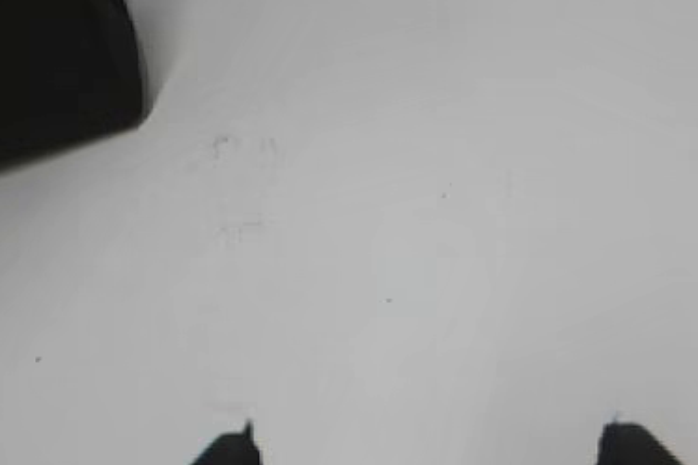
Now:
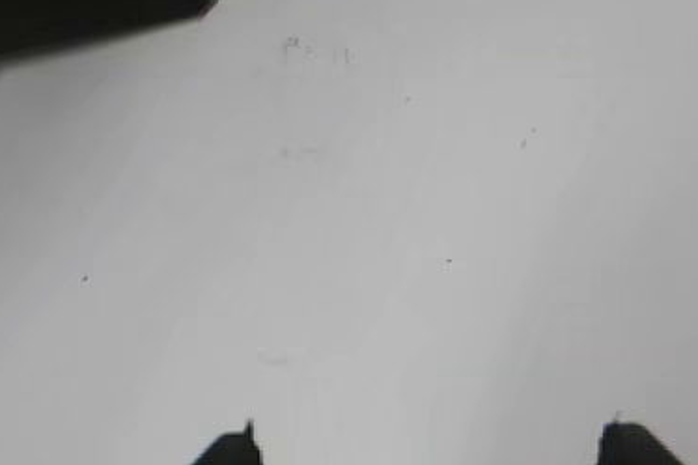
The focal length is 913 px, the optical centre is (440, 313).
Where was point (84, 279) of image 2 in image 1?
[37, 359]
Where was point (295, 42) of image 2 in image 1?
[226, 138]
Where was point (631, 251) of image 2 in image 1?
[556, 272]
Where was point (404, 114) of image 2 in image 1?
[332, 185]
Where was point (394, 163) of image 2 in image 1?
[328, 226]
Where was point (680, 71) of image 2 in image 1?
[575, 125]
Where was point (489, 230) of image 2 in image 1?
[424, 271]
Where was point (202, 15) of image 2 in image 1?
[137, 126]
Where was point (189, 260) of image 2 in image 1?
[140, 330]
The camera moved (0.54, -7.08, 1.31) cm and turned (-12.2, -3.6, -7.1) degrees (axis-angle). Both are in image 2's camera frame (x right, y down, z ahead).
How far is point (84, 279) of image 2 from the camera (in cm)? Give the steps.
Match in image 1: (37, 359)
Lens distortion: small
With the camera's turn undone = (37, 359) rotated by (12.2, 3.6, 7.1) degrees = (107, 118)
Disparity in y = 118 - 279 = -161 px
Pixels from centre = 118 - 313 = -195 px
Depth = (focal length * move down - pixels from centre * move ahead) / disparity = (913 * (-7.08) - (-195) * 1.31) / (-161) = (-6464.04 - (-255.45)) / (-161) = -6208.59 / (-161) = 38.6 cm
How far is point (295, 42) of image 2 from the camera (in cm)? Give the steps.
Match in image 1: (226, 138)
Lens distortion: small
With the camera's turn undone = (226, 138) rotated by (12.2, 3.6, 7.1) degrees = (310, -95)
Disparity in y = -95 - 42 = -137 px
Pixels from centre = -95 - 313 = -408 px
Depth = (focal length * move down - pixels from centre * move ahead) / disparity = (913 * (-7.08) - (-408) * 1.31) / (-137) = (-6464.04 - (-534.48)) / (-137) = -5929.56 / (-137) = 43.3 cm
